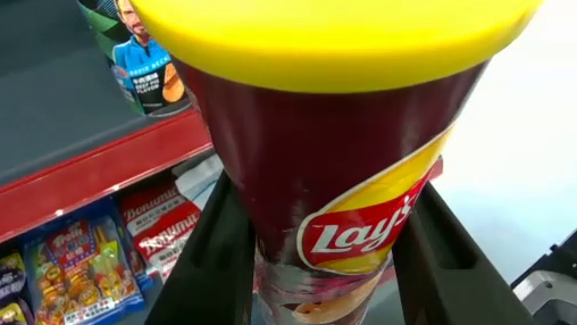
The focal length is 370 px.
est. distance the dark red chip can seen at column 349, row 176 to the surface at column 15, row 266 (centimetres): 78.2
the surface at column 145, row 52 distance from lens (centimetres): 27.5
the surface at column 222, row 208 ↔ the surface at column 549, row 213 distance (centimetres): 158.2
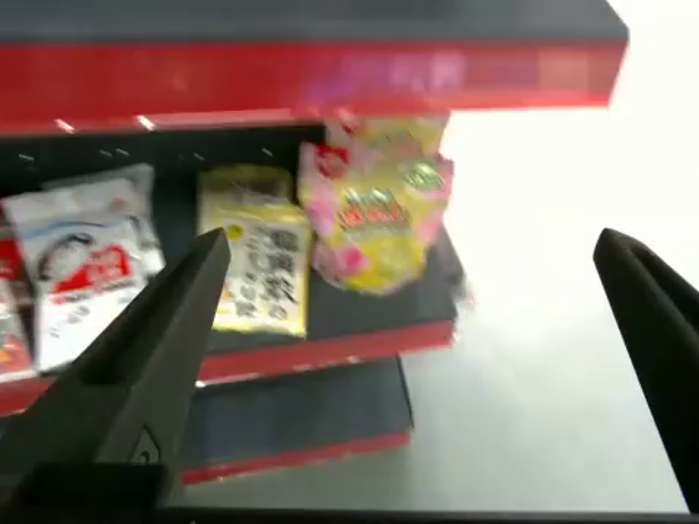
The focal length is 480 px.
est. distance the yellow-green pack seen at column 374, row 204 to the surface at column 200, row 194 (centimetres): 28.9
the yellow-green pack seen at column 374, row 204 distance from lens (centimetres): 54.8
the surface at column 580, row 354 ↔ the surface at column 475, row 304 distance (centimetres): 29.5
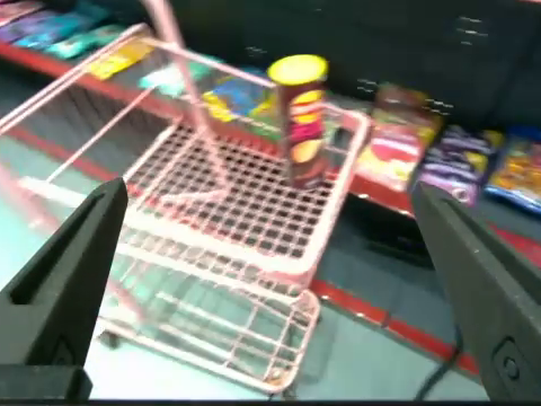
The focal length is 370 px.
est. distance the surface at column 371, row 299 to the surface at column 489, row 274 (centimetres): 101.4
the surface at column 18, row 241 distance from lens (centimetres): 130.1
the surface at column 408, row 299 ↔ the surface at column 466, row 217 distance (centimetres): 103.2
